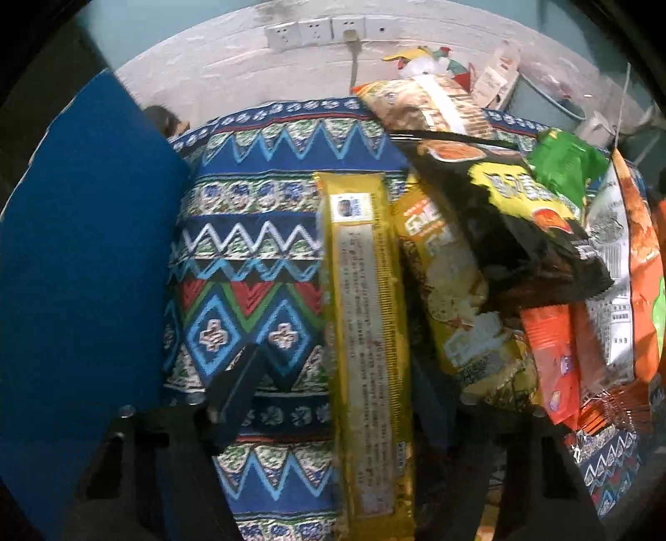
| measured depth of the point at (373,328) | 3.9 inches |
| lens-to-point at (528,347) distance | 3.1 inches |
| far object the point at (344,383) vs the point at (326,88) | The point at (326,88) |
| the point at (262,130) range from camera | 6.3 inches |
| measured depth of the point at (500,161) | 3.4 inches |
